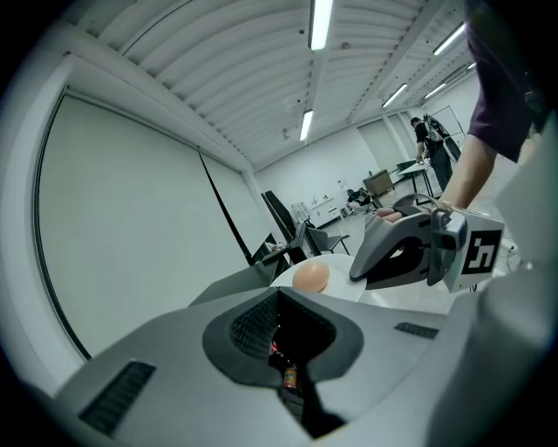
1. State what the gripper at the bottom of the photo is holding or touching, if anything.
It doesn't clearly appear to be holding anything.
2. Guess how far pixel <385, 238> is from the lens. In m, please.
0.12 m
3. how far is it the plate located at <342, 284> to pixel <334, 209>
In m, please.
4.41 m
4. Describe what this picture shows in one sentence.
A wide-angle view from a gripper shows a smooth, egg-shaped object near a white round surface, with another hand-held gripper device, people, and furniture in a bright white room with strip lights.
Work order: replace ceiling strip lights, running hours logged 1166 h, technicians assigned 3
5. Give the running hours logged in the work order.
1166 h
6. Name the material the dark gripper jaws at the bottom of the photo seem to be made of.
Black plastic or rubber
